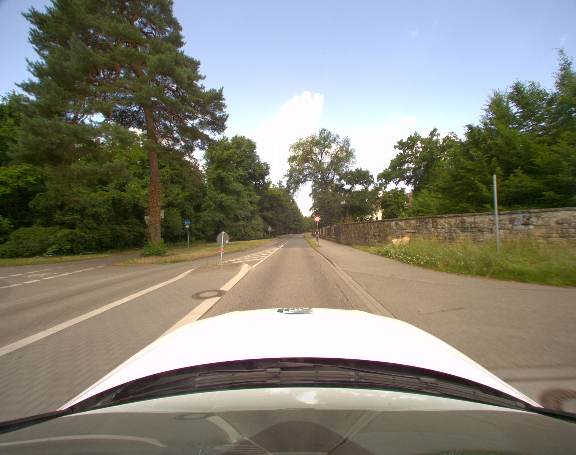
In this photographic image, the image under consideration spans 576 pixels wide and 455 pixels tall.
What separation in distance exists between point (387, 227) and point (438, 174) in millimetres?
8839

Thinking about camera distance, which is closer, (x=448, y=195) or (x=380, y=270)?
(x=380, y=270)

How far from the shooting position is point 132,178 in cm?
1199

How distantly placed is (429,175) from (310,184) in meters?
27.1

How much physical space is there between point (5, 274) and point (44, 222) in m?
12.0

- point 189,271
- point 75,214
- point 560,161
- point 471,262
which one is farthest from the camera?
point 75,214

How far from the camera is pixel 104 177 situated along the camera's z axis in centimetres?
1126

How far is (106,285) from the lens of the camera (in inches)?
277

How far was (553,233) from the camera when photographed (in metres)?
8.49

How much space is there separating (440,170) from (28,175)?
111 ft

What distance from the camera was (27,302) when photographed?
18.3ft

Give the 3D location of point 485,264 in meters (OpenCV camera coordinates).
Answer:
(5.54, 1.07, 6.18)

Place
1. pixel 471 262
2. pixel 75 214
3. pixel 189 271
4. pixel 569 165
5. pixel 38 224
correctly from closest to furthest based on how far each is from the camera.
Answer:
pixel 471 262
pixel 189 271
pixel 569 165
pixel 38 224
pixel 75 214

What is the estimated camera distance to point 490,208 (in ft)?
35.4

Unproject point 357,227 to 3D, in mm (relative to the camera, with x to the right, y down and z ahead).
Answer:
(5376, 108, 17587)

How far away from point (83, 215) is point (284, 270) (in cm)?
2034

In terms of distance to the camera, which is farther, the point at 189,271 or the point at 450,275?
the point at 189,271

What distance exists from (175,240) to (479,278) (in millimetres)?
46042

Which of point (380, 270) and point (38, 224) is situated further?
point (38, 224)

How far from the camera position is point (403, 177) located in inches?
2029

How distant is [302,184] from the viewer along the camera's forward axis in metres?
49.0

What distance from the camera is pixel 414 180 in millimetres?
51260

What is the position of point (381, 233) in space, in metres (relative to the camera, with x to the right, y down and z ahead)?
(6.16, 0.50, 14.94)
